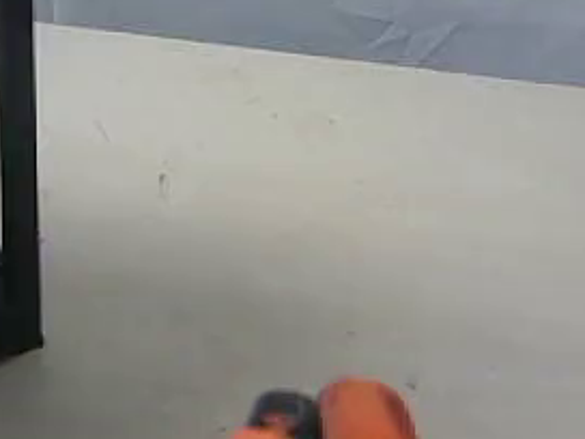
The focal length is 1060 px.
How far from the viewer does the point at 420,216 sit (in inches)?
21.56

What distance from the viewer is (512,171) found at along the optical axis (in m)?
0.599

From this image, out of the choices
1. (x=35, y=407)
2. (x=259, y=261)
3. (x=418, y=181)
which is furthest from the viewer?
(x=418, y=181)

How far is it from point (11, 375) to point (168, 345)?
6.3 centimetres

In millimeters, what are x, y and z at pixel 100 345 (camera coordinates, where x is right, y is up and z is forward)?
(-78, -51, 436)

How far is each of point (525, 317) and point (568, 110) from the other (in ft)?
0.777

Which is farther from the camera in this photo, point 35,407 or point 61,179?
point 61,179

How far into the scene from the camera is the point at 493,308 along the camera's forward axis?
485 mm

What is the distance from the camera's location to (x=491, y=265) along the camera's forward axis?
0.514m

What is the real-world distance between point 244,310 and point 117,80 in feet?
0.782

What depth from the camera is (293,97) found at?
0.651m

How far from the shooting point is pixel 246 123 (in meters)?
0.618

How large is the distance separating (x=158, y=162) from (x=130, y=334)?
14.8cm

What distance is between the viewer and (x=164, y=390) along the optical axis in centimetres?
41.6

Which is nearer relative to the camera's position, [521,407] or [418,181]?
[521,407]

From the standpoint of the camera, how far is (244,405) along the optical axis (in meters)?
0.413

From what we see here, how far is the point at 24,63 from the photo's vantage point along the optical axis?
0.369m

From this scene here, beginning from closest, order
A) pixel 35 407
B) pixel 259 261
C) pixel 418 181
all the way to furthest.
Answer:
pixel 35 407, pixel 259 261, pixel 418 181

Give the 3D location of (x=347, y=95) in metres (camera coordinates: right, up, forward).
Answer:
(0.034, 0.078, 0.661)

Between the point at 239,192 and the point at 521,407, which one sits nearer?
the point at 521,407

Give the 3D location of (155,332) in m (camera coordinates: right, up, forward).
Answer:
(-0.057, -0.047, 0.446)

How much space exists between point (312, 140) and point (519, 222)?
0.421 feet

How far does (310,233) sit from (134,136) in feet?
0.425
